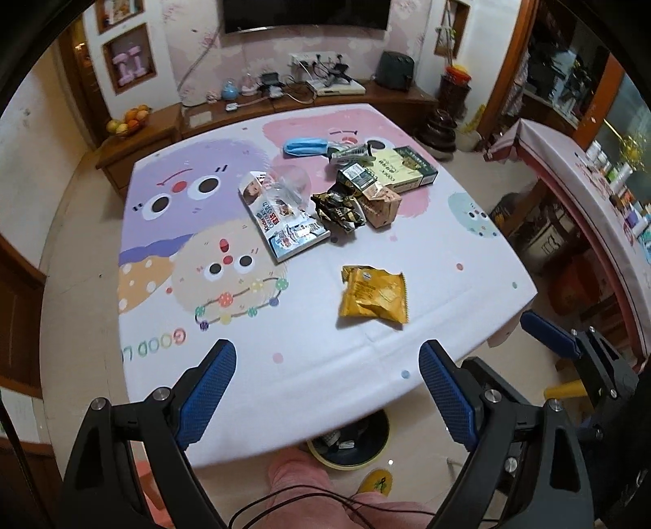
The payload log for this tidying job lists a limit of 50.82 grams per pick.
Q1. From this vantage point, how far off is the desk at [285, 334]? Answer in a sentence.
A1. The estimated depth of the desk at [285, 334] from the camera is 285 mm.

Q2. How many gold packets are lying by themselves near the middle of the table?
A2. There is one gold packet lying by itself there.

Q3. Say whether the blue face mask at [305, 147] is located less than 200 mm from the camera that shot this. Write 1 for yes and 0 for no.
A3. 0

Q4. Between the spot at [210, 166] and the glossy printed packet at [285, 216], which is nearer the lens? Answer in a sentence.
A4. Comparing how far the glossy printed packet at [285, 216] and the spot at [210, 166] are from the camera, the nearer is the glossy printed packet at [285, 216].

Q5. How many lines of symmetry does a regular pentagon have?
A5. A regular pentagon has five lines of symmetry.

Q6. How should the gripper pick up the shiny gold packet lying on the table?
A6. Grip it gently by its edges so the packet doesn't get crushed or torn.

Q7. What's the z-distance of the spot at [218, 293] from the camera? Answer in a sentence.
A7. The distance between the lens and the spot at [218, 293] is 303 mm.

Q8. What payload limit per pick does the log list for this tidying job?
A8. The log lists a limit of 50.82 grams per pick.

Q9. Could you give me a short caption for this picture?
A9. Two gripper jaws reach toward a cartoon-printed tablecloth scattered with packets, small boxes and a blue face mask.

